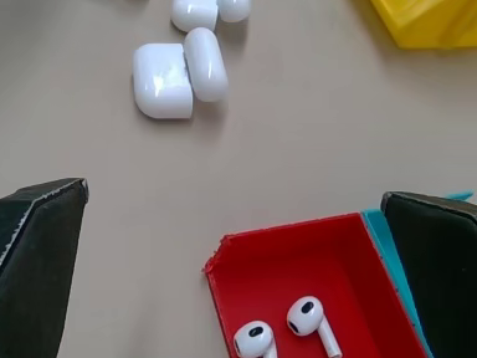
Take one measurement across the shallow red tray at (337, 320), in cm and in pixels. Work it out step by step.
Real size ~ 7.9 cm
Opposite edges: (229, 354), (400, 302)
Size in pixels = sqrt((400 - 229)**2 + (354 - 302)**2) = 179 px
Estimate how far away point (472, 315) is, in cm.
7.2
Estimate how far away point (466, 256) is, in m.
0.073
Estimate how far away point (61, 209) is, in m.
0.085
